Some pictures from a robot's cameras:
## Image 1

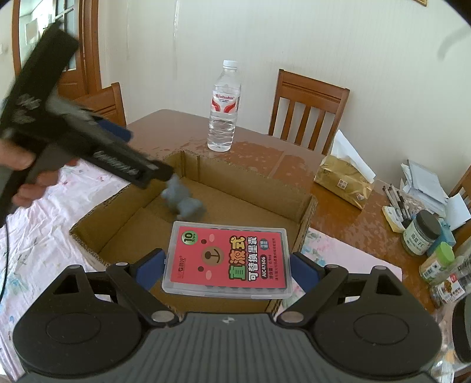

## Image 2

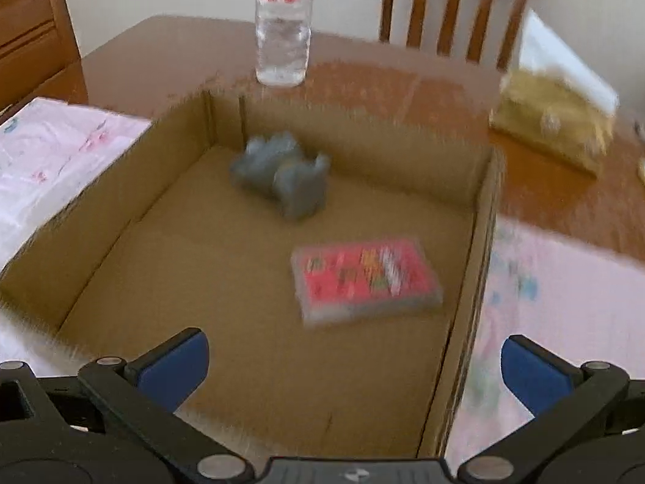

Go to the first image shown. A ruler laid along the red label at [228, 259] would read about 0.070 m.
